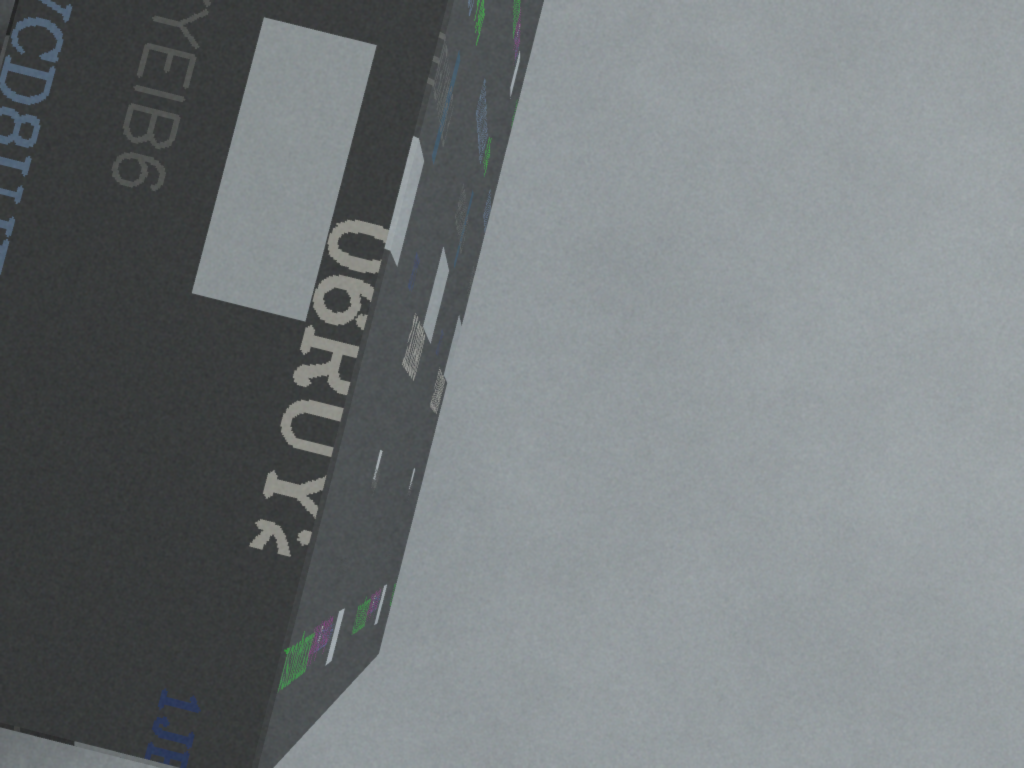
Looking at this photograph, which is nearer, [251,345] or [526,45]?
[251,345]

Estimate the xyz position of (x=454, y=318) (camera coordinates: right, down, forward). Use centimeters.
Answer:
(-1.5, -1.7, 53.4)

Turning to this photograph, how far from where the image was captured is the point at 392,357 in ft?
1.153

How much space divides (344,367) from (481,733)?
0.305 m

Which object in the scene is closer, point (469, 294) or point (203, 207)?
point (203, 207)

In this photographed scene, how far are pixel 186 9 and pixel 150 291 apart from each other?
0.135ft

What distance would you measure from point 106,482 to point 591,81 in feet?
1.075

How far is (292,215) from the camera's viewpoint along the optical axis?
0.967 feet

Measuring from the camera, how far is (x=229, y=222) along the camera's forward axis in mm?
295

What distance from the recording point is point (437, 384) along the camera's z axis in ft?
1.744

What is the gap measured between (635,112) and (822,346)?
0.282ft

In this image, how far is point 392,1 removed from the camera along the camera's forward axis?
11.69 inches

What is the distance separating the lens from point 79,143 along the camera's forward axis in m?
0.295

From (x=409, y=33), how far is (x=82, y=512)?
8.3 centimetres

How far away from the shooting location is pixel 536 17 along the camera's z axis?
573 mm

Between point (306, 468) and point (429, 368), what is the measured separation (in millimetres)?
184

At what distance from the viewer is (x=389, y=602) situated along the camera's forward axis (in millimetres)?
568

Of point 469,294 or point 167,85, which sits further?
point 469,294

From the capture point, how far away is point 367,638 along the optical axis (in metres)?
0.499

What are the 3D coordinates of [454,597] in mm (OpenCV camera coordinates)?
(-16, 60, 584)

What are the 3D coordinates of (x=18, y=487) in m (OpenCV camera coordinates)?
(-0.070, 0.015, 0.292)
